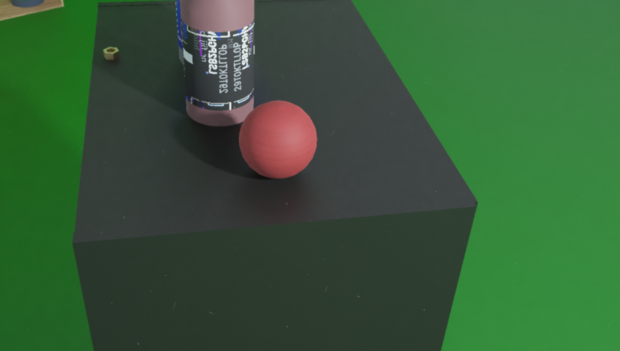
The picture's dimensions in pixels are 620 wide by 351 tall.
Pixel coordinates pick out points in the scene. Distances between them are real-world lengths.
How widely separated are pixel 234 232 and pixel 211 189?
47mm

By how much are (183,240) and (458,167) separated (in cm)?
143.6

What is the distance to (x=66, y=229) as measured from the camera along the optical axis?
154.3cm

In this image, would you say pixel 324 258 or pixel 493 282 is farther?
pixel 493 282

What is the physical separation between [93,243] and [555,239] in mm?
1358

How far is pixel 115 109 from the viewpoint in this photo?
0.583 m

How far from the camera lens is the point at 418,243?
51.1 centimetres

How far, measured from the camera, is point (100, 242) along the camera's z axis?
0.452m

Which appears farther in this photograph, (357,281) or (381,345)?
(381,345)

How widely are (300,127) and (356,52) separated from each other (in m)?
0.233

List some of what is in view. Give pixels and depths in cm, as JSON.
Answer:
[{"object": "ball", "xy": [278, 139], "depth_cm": 47.8}]

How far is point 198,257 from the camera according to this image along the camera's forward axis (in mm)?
476

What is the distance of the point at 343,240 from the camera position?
0.494 meters

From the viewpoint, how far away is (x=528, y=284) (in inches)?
58.32

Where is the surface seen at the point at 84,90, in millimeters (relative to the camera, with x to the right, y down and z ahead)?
(-664, -251, 2040)

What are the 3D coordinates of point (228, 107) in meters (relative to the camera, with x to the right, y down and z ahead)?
(-0.066, -0.055, 0.561)

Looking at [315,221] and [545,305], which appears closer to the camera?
[315,221]

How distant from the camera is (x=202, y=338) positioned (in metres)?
0.525
